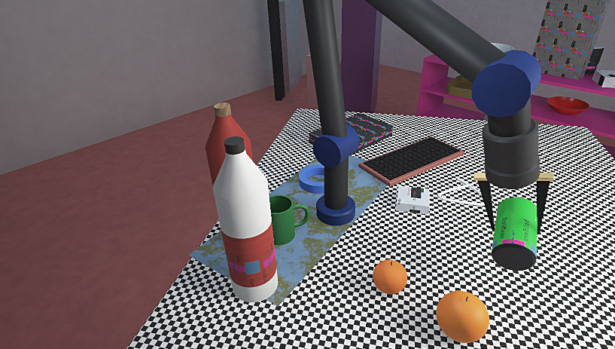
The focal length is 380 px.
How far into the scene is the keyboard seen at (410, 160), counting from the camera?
About 109.0 centimetres from the camera.
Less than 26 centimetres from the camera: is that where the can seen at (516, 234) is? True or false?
false
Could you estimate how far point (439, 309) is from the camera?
Close to 61.3 centimetres.
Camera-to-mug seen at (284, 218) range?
It's 79.8 centimetres away.
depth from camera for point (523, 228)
Looks like 63.1 centimetres.
